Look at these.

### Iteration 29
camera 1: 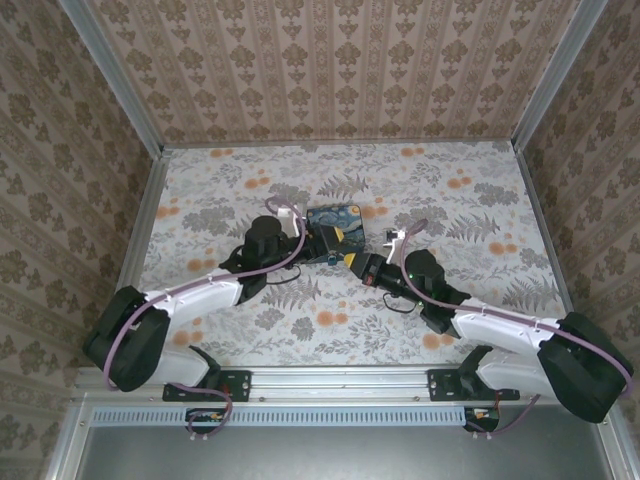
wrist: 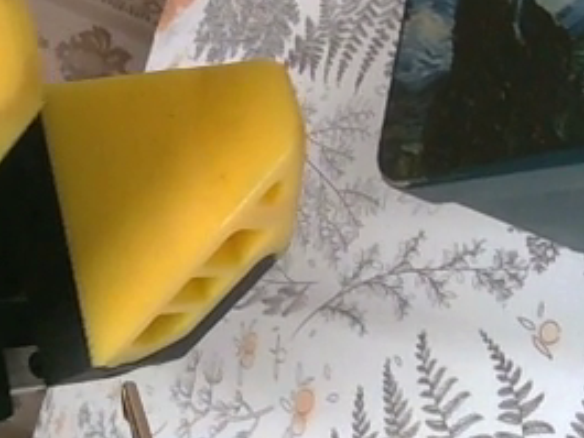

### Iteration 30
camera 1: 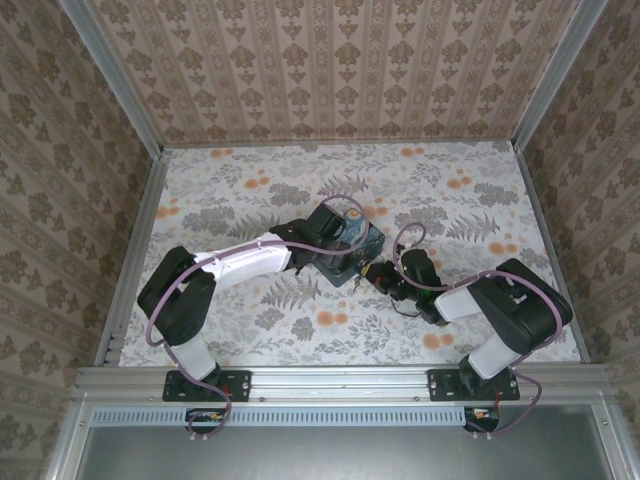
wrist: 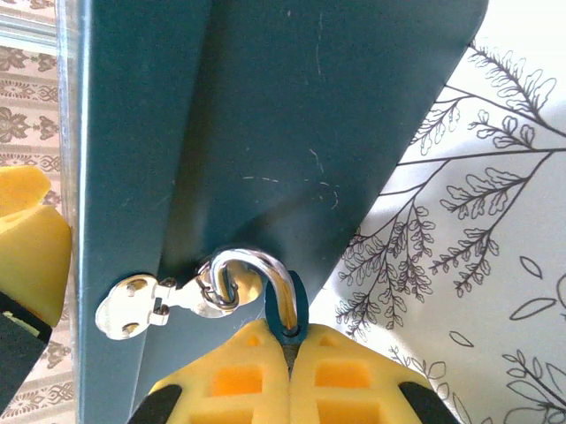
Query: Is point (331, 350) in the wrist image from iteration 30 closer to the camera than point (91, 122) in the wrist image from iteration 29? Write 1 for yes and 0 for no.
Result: 1
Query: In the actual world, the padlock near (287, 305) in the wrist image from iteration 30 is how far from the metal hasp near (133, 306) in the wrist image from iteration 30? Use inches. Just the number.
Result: 1.4
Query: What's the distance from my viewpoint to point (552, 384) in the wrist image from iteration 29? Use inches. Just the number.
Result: 10.9
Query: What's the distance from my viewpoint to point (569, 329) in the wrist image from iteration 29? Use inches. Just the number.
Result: 10.9
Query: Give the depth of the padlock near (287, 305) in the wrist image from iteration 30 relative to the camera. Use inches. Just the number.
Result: 3.2
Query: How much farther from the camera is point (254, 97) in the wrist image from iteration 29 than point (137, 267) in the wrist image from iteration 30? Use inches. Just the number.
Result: 2.5
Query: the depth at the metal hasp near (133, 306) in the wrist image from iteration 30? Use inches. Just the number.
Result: 3.0
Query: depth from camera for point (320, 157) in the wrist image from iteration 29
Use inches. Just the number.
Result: 16.6
